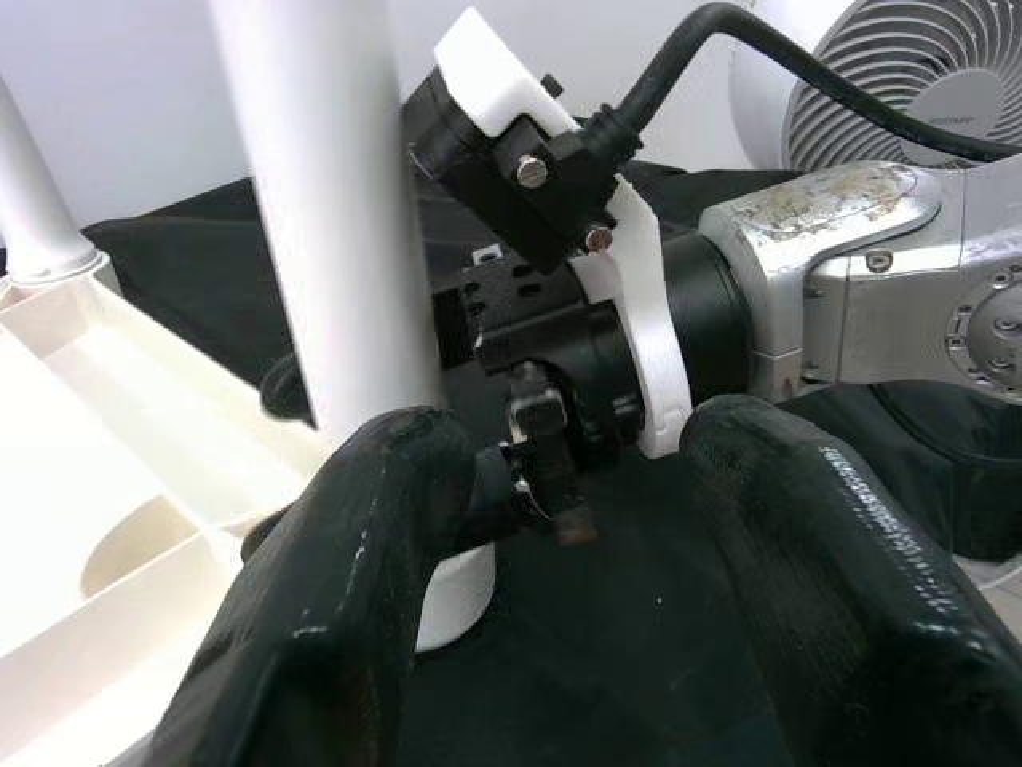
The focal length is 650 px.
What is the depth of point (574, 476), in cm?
16.1
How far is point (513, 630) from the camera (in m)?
0.232
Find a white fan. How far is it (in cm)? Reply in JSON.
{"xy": [896, 64], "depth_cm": 43.6}
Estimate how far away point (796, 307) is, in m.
0.167
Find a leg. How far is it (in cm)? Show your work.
Location: (336, 208)
Edges: (265, 224), (411, 188)
Span in pixels = √((411 − 265)² + (224 − 188)²) = 150 px
Actual span ≈ 3.9 cm
Distance from the camera = focal length × actual span / span in pixels = 650 × 3.9 / 150 = 16.9 cm
